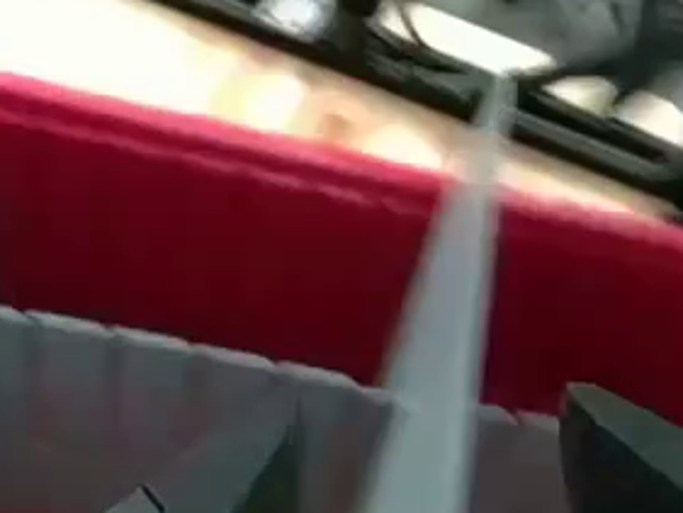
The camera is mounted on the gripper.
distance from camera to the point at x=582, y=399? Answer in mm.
96 mm
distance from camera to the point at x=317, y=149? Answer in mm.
365 mm
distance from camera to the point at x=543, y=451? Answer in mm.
321 mm
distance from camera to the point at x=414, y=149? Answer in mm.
717 mm
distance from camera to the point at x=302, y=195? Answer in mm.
365 mm
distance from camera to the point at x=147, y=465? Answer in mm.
343 mm
